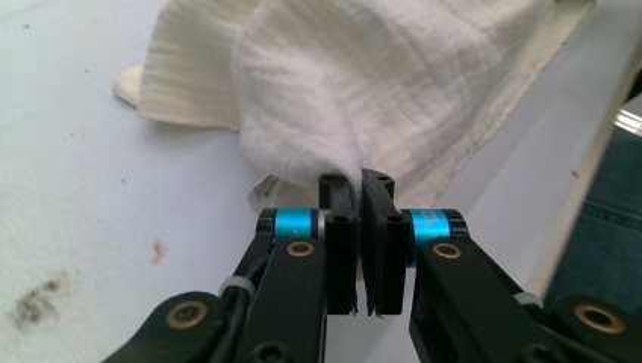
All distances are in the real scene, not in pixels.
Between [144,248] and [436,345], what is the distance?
149mm

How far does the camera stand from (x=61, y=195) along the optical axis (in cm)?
18.5

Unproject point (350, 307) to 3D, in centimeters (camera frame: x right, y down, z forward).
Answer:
(0.7, 3.2, 8.4)

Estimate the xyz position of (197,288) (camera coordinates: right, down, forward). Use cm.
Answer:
(-5.8, 5.0, 15.4)

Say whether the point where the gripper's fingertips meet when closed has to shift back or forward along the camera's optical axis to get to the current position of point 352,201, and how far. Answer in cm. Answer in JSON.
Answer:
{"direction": "back", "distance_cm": 1.7}

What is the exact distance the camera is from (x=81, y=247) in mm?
167

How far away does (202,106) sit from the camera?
0.201 metres

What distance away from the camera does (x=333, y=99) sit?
145mm

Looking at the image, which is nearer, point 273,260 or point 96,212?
point 273,260

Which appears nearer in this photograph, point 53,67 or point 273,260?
point 273,260

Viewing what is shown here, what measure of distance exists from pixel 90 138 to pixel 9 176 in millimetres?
47

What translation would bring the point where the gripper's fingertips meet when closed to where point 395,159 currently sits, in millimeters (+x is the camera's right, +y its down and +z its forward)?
(25, -18, 40)

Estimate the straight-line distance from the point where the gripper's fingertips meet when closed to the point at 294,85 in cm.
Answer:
5.9

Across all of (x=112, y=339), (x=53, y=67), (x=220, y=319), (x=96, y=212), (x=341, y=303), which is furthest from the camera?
(x=53, y=67)

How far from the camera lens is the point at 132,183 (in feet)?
0.616

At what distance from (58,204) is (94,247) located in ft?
0.130

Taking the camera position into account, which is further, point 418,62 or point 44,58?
point 44,58

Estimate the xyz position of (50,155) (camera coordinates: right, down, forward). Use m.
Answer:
(-0.167, -0.016, 0.202)

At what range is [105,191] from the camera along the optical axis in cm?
18.5

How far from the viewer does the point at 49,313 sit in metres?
0.150

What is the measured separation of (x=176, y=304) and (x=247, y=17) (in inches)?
5.95

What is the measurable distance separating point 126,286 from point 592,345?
0.172m

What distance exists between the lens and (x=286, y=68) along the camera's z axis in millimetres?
145

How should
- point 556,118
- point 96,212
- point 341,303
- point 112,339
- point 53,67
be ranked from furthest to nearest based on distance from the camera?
point 53,67
point 556,118
point 96,212
point 112,339
point 341,303

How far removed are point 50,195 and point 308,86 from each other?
16.2 cm

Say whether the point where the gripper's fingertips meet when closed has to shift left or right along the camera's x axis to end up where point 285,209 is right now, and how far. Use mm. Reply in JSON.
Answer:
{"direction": "left", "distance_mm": 19}

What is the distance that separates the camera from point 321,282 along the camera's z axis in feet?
0.203
